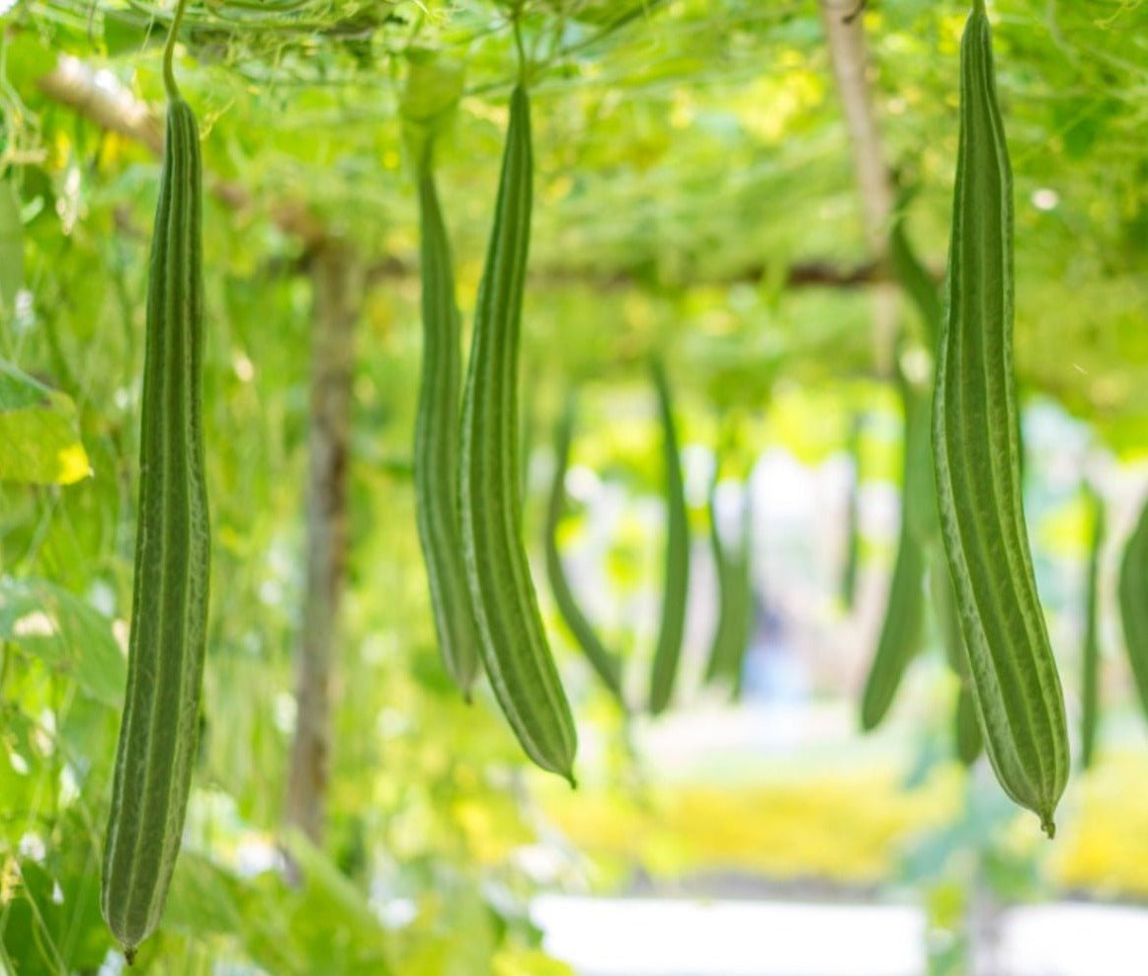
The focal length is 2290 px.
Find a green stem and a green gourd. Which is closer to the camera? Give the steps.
Green stem: pixel (520, 50), depth: about 123.7 cm
Green gourd: pixel (163, 556), depth: about 110.6 cm
Comparison: 110.6 < 123.7
Closer to the camera: green gourd
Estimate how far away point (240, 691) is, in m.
1.817
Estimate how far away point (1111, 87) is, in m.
1.570
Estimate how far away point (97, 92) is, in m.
1.659
